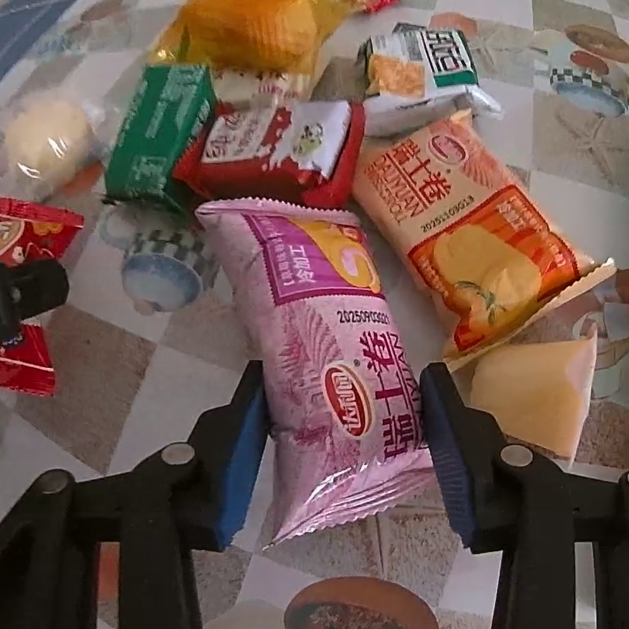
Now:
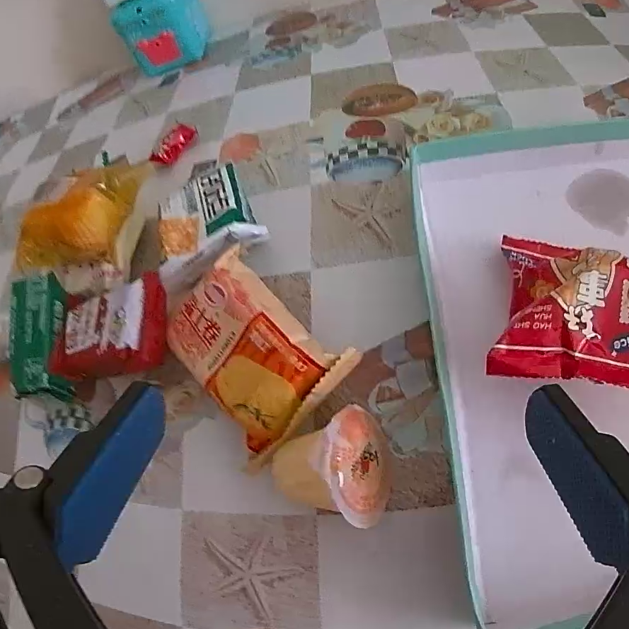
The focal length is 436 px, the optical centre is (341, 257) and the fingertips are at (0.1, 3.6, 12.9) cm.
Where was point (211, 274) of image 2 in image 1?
[446, 126]
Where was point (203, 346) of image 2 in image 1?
[417, 202]
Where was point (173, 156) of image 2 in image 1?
[377, 6]
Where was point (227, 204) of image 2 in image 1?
[463, 64]
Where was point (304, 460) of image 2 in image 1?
[558, 371]
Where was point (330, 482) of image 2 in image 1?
[585, 402]
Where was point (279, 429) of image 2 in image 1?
[504, 328]
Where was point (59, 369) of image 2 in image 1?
[184, 178]
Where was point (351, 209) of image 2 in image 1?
[575, 129]
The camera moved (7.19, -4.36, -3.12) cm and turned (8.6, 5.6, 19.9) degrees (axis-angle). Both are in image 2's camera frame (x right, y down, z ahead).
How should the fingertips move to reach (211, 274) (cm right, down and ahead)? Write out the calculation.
Match in image 1: (446, 126)
Lens distortion: small
Corrected for the turn = (446, 126) rotated by (-8.6, -5.6, -19.9) degrees = (363, 176)
Disparity in x = 363 - 211 = 152 px
Pixels from centre = 363 - 341 = 22 px
Depth = (focal length * move right - pixels from centre * move ahead) / disparity = (436 * 7.19 - 22 * (-3.12)) / 152 = (3134.84 - (-68.64)) / 152 = 3203.48 / 152 = 21.1 cm
Right of the camera: about -6.5 cm
Down from the camera: about 0.9 cm
From the fingertips = (right, down, depth) - fingertips = (-6.5, 0.9, 21.1) - (0.1, 3.6, 12.9) = (-6.6, -2.7, 8.2) cm
Between the fingers? no
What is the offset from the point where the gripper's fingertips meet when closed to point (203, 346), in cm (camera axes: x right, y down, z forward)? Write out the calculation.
Match in image 1: (417, 202)
Lens distortion: small
Corrected for the turn = (417, 202) rotated by (-8.6, -5.6, -19.9) degrees = (362, 252)
Disparity in x = 362 - 203 = 159 px
Pixels from centre = 362 - 341 = 21 px
Depth = (focal length * move right - pixels from centre * move ahead) / disparity = (436 * 7.19 - 21 * (-3.12)) / 159 = (3134.84 - (-65.52)) / 159 = 3200.36 / 159 = 20.1 cm
Right of the camera: about -6.7 cm
Down from the camera: about 4.3 cm
From the fingertips = (right, down, depth) - fingertips = (-6.7, 4.3, 20.1) - (0.1, 3.6, 12.9) = (-6.8, 0.7, 7.2) cm
Between the fingers? no
